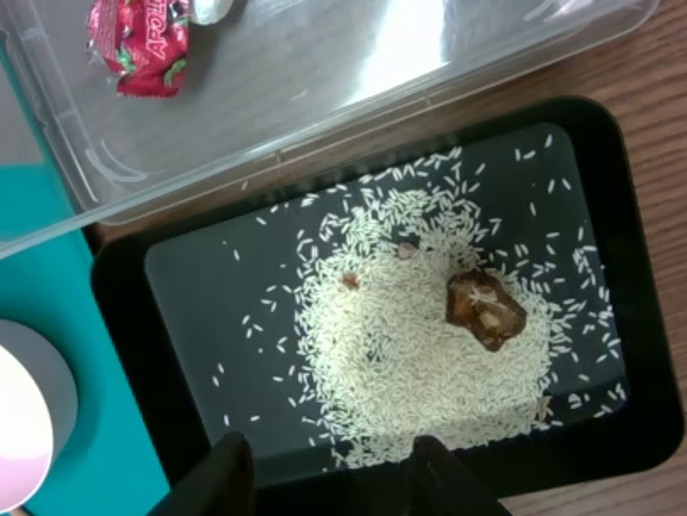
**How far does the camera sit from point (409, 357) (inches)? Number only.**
12.4

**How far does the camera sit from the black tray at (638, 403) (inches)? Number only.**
11.8

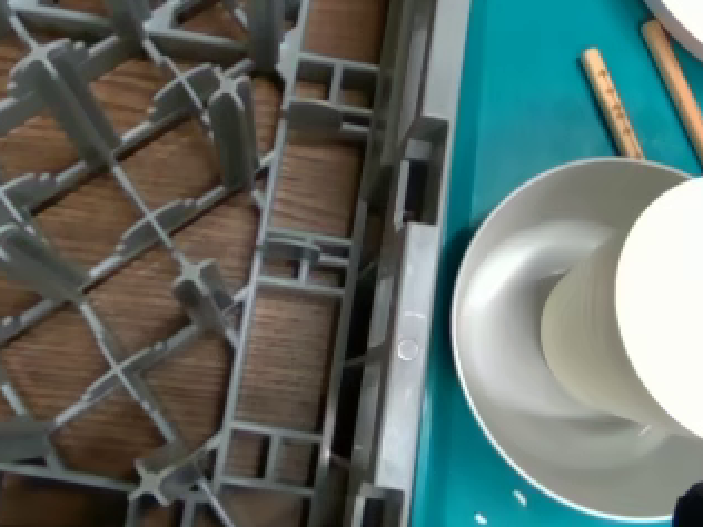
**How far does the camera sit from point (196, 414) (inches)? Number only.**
10.3

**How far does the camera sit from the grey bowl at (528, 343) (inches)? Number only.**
11.1

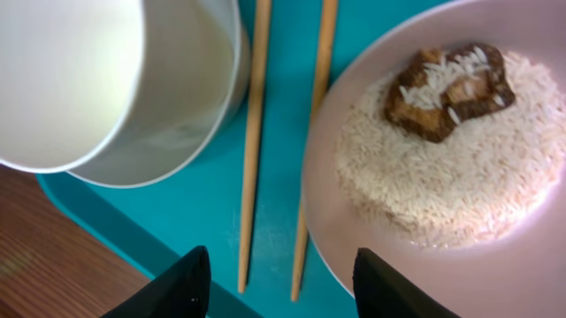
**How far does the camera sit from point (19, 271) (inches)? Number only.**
8.6

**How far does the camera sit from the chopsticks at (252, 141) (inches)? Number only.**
6.1

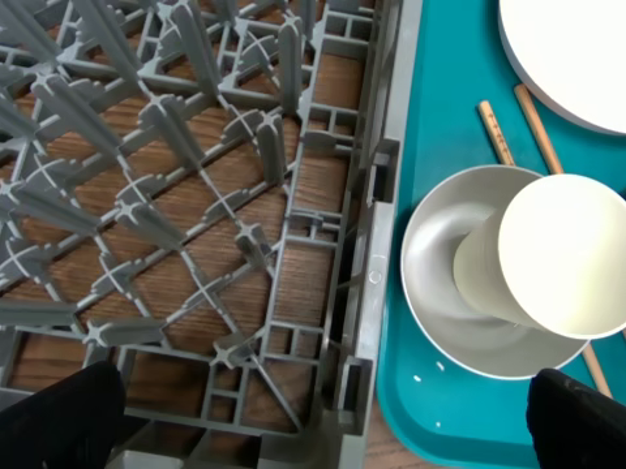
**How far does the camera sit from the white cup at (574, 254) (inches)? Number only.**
7.8

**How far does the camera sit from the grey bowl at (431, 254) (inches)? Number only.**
10.9

